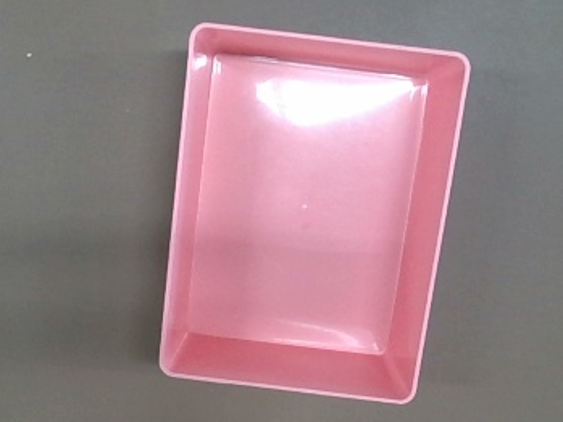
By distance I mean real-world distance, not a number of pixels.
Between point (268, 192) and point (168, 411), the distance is 27.0 cm.
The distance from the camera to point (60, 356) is 67.5 cm.
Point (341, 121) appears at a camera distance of 64.3 cm.
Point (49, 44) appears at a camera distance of 63.1 cm.
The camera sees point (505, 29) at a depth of 63.1 cm.
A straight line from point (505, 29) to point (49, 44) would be 45.7 cm long.
